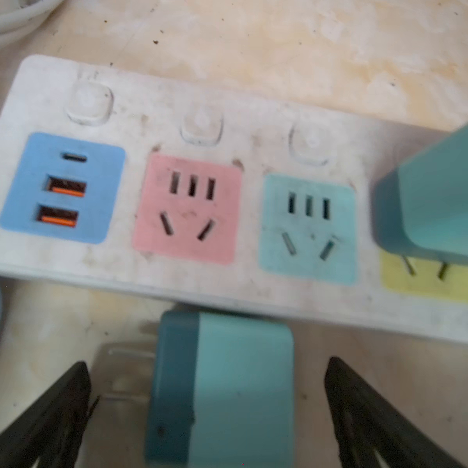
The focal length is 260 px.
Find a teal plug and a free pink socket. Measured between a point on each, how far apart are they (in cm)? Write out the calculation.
Teal plug: at (222, 389), depth: about 8.0 cm
Free pink socket: at (188, 208), depth: about 8.9 cm
Gap across the image: about 5.3 cm
Depth gap = 8.9 - 8.0 = 0.9 cm
Total distance = sqrt(gap across the image^2 + depth gap^2) = sqrt(5.3^2 + 0.9^2) = 5.4 cm
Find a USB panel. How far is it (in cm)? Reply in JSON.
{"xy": [62, 188], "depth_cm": 9.0}
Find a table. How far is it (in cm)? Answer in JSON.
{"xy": [414, 405], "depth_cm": 10.6}
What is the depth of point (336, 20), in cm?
16.2
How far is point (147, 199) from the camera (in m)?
0.089
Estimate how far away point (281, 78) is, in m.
0.146
